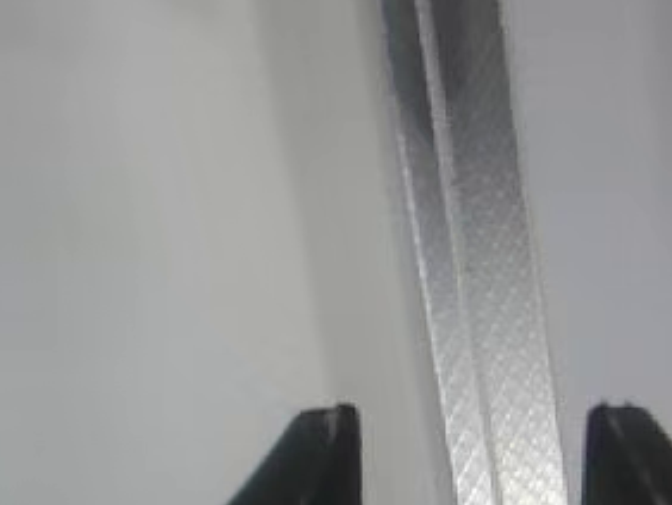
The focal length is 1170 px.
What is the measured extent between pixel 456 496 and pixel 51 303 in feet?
0.225

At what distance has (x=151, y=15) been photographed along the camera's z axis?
0.540 ft

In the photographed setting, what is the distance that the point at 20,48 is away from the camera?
0.169 m

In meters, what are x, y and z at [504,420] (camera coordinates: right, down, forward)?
(0.026, 0.026, 0.179)

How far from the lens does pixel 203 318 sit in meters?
0.180

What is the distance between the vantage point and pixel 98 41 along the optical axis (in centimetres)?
16.7

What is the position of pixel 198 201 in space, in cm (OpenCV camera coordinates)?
(-2.0, -0.8, 17.3)

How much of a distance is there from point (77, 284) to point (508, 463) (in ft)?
0.233

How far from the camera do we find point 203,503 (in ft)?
0.627

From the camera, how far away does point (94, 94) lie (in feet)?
0.557

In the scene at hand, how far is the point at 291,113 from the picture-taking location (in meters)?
0.167

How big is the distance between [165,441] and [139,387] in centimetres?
1.0

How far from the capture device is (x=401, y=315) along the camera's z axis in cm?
17.5

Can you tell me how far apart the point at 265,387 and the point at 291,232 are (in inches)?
1.01

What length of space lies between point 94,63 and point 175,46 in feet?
0.039

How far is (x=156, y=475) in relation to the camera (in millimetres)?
191

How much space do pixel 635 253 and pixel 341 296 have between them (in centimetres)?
4.4

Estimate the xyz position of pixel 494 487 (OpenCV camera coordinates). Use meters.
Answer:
(0.025, 0.037, 0.183)
